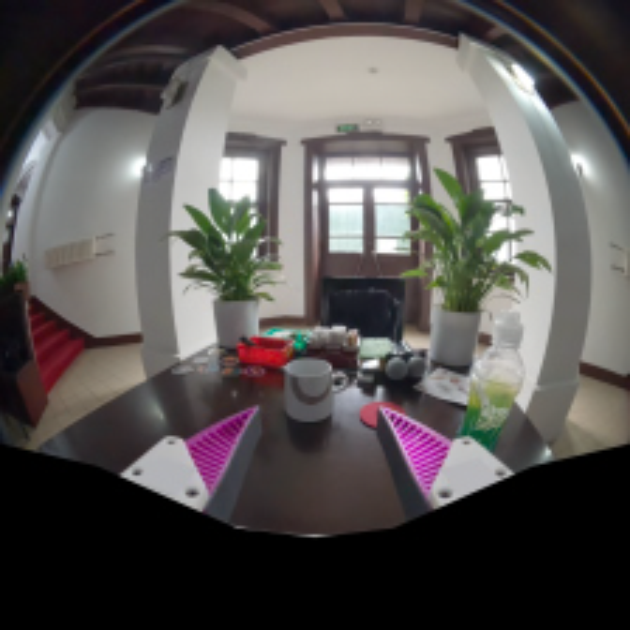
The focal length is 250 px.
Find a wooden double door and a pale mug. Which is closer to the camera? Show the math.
Wooden double door: pixel (367, 226), depth ≈ 359.2 cm
Pale mug: pixel (310, 389), depth ≈ 39.3 cm
Compare the depths: 39.3 < 359.2
Answer: pale mug
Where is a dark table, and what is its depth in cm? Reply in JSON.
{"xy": [282, 479], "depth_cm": 26.7}
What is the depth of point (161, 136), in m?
1.05
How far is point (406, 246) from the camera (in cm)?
353.5
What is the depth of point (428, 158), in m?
2.77
